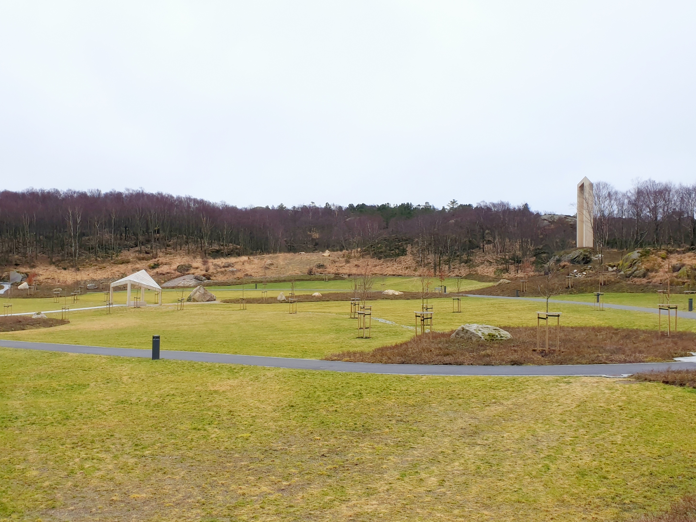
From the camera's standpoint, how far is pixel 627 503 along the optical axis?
24.7ft

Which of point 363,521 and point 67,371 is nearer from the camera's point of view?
point 363,521

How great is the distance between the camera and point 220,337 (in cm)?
2445

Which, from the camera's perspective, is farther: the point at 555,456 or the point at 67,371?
the point at 67,371

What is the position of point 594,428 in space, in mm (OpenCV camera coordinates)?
(4412, 3014, 10931)

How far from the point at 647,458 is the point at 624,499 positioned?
1944mm

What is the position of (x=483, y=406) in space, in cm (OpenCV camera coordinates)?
(284, 308, 1266)

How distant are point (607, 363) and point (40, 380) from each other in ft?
51.3

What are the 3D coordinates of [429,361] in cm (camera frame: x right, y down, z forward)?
(243, 303, 1792)

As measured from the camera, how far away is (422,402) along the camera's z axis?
13132 mm

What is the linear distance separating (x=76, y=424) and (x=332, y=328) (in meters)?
17.2

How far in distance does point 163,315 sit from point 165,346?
14732 millimetres

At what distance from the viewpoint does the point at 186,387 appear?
1439cm

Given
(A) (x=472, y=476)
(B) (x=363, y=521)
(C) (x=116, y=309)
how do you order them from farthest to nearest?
1. (C) (x=116, y=309)
2. (A) (x=472, y=476)
3. (B) (x=363, y=521)

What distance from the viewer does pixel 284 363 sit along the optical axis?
696 inches

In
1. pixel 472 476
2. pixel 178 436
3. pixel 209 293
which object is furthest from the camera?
pixel 209 293

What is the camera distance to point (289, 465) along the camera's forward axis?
9.25m

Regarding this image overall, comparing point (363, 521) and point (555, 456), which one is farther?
point (555, 456)

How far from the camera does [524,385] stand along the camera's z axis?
14529 mm

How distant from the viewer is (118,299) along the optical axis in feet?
173

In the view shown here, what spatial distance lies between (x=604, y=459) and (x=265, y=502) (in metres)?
5.21

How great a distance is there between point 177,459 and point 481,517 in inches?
195

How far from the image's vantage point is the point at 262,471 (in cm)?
896
